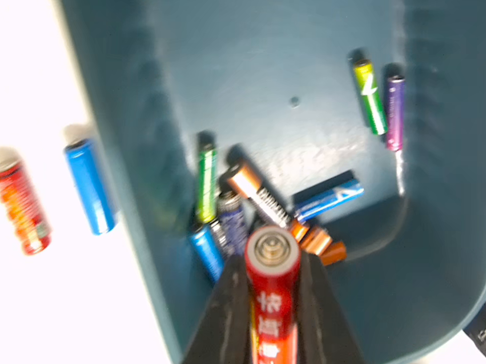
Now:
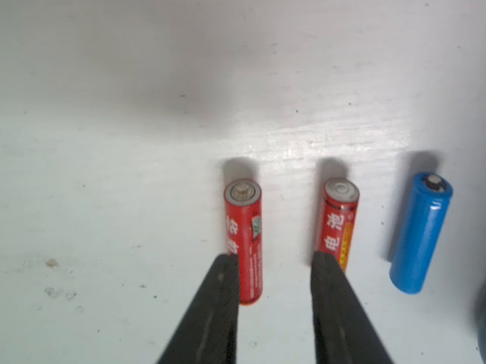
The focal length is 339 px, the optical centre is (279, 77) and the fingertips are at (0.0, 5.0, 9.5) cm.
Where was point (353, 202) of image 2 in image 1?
[11, 168]
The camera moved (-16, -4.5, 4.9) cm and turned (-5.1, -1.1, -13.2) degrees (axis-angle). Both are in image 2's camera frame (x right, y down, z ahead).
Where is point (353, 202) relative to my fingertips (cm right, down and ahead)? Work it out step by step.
In image 1: (11, 168)
Lens distortion: small
Without the rotation = (11, 168) rotated by (5.1, 1.1, 13.2) degrees = (15, 75)
Parallax in x = 15 - 353 = -338 px
Pixels from centre = 15 - 279 = -264 px
Depth = (focal length * move right - pixels from centre * move ahead) / parallax = (339 * (-16) - (-264) * 4.9) / (-338) = (-5424 - (-1293.6)) / (-338) = -4130.4 / (-338) = 12.2 cm
Right of the camera: about 2.7 cm
Down from the camera: about 4.2 cm
From the fingertips = (right, down, depth) - fingertips = (2.7, 4.2, 12.2) - (0.0, 5.0, 9.5) = (2.7, -0.8, 2.7) cm
Would the fingertips close on that exact spot? no
